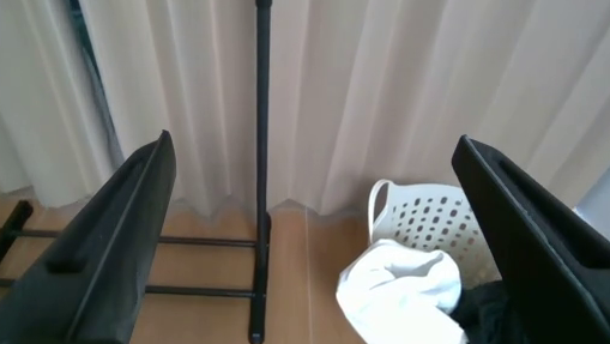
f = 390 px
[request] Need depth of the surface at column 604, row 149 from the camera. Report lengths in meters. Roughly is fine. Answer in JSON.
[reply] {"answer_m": 1.09}
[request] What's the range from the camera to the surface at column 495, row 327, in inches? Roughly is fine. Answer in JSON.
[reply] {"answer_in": 27}
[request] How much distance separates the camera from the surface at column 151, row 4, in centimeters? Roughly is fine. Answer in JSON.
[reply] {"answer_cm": 81}
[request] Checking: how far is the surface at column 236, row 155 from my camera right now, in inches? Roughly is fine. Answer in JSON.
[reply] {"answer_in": 44}
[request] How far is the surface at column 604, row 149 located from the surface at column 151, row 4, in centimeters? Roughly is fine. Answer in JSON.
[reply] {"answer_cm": 121}
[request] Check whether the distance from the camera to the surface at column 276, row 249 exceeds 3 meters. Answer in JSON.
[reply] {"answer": false}
